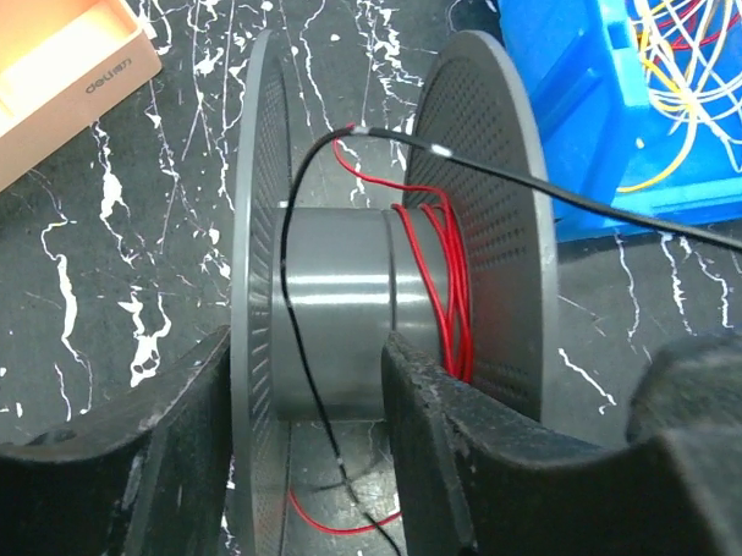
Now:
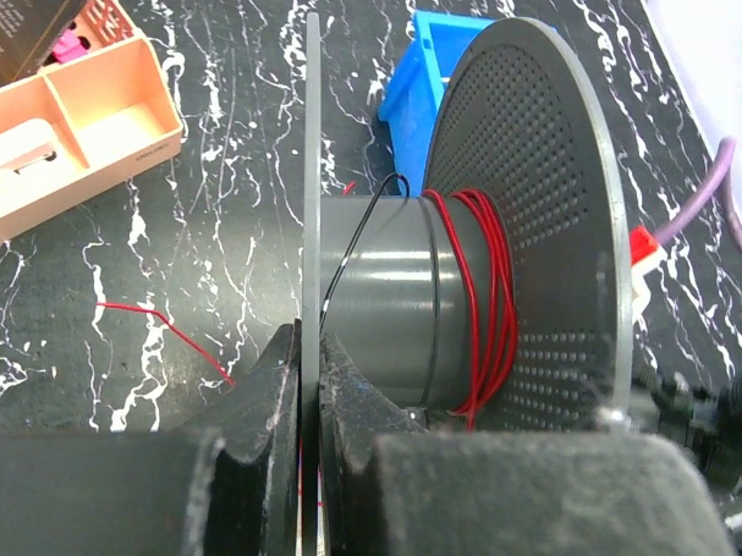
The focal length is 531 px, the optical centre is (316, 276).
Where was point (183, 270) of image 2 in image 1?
[180, 247]
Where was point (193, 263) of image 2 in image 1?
[193, 235]
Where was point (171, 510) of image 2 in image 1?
on the gripper
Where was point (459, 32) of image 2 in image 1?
out of view
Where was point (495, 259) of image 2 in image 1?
moved
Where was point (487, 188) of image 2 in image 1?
moved
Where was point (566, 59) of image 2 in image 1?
moved
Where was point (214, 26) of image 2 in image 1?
out of view
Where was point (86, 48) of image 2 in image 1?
out of view
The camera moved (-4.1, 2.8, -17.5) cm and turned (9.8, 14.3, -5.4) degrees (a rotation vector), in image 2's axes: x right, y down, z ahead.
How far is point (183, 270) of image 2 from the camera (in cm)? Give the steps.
In image 1: (180, 247)
Lens distortion: small
Corrected for the turn = (180, 247) rotated by (-9.8, -14.3, 5.4) degrees = (24, 319)
Parallax in x = 24 - 183 = -159 px
Pixels from centre = 24 - 316 = -292 px
Depth = (focal length * move right - pixels from centre * move ahead) / parallax = (531 * (-4.1) - (-292) * (-17.5)) / (-159) = (-2177.1 - 5110) / (-159) = -7287.1 / (-159) = 45.8 cm
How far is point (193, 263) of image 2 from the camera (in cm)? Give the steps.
In image 1: (193, 235)
Lens distortion: small
Corrected for the turn = (193, 235) rotated by (-9.8, -14.3, 5.4) degrees = (42, 308)
Parallax in x = 42 - 193 = -151 px
Pixels from centre = 42 - 316 = -274 px
Depth = (focal length * move right - pixels from centre * move ahead) / parallax = (531 * (-4.1) - (-274) * (-17.5)) / (-151) = (-2177.1 - 4795) / (-151) = -6972.1 / (-151) = 46.2 cm
